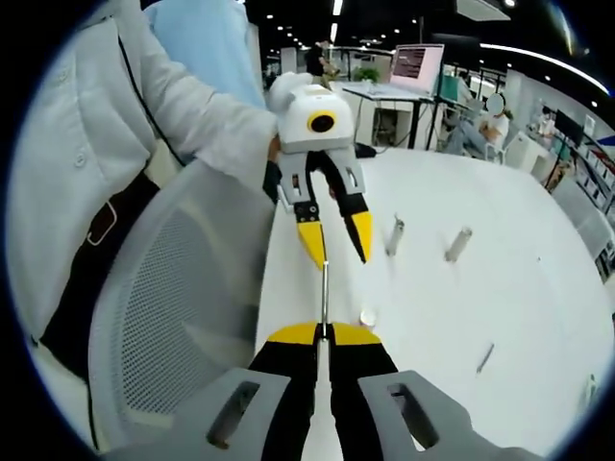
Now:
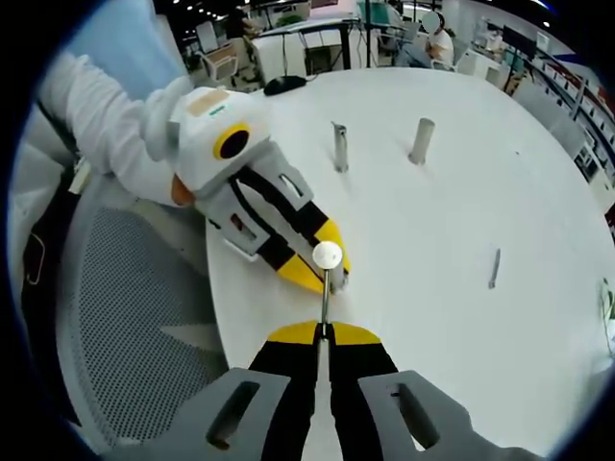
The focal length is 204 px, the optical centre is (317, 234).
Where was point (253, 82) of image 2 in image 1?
hidden
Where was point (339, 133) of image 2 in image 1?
[398, 227]
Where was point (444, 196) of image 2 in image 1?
[463, 293]
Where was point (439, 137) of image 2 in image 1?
[474, 241]
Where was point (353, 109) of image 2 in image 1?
[410, 197]
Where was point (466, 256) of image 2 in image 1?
[465, 345]
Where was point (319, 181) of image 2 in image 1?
[370, 258]
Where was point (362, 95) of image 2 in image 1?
[421, 183]
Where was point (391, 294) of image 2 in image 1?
[401, 360]
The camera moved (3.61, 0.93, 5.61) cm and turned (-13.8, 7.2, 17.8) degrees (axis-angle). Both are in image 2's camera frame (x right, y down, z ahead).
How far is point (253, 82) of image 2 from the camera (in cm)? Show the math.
In image 1: hidden, so can't triangulate
Estimated depth: about 239.4 cm
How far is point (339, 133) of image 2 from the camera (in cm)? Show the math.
In image 1: (398, 227)
Lens distortion: too large to triangulate
Estimated depth: about 19.6 cm
